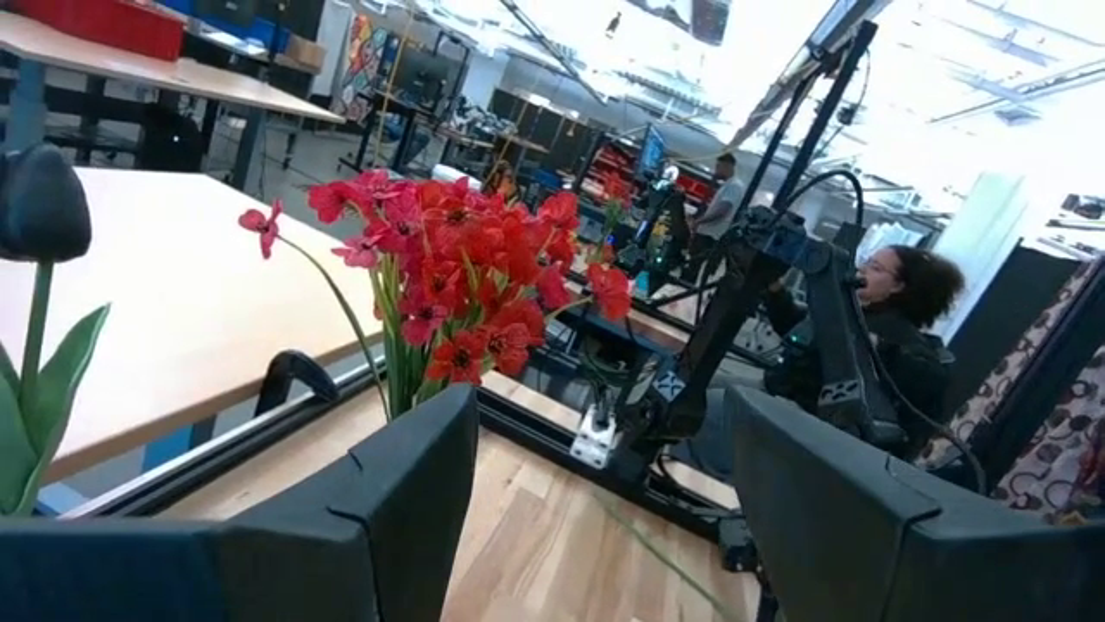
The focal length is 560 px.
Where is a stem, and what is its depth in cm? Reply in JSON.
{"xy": [44, 270], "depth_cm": 21.5}
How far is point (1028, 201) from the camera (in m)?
3.609
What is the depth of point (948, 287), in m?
1.899
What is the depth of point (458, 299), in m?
0.306
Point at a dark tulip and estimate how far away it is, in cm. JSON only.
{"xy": [44, 204], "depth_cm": 20.7}
